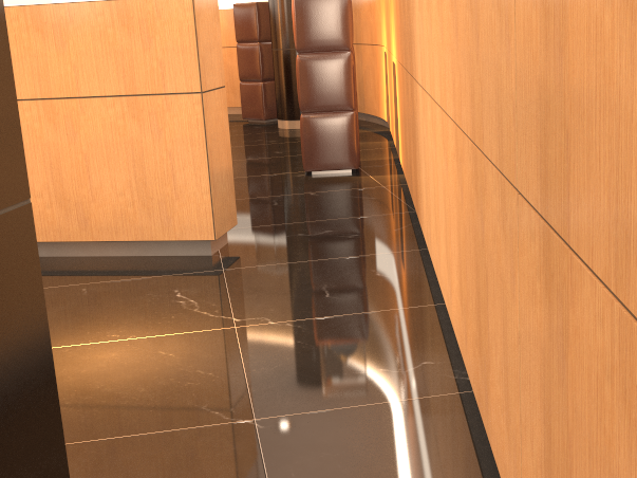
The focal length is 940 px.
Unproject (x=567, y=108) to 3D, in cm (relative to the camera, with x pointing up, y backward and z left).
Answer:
(20, -143, -38)

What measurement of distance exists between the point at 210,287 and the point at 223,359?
1.06 metres

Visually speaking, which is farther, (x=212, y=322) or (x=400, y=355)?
(x=212, y=322)

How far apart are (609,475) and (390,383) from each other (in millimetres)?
2115

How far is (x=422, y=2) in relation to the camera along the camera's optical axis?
170 inches

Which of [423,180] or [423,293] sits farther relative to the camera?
[423,180]

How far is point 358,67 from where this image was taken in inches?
450

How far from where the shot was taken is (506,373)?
7.35 feet

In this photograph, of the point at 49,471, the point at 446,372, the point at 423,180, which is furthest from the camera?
the point at 423,180

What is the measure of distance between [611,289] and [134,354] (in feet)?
9.56

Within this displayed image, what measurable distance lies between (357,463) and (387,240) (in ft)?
9.15

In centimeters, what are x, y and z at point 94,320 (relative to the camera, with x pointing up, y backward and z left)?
(-38, -436, 103)

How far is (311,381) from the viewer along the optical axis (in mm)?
3468

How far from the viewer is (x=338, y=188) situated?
722cm

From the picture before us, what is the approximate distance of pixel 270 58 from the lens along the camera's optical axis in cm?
1189

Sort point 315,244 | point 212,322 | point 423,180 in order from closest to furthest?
point 212,322 → point 423,180 → point 315,244

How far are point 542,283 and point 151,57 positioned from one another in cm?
384

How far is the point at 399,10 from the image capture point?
6.41 meters

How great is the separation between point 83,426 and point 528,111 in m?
2.08

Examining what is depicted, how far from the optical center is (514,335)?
2.08 m

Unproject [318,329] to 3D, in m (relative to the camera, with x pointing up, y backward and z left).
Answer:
(-0.39, -4.03, 0.00)

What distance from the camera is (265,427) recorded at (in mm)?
3103
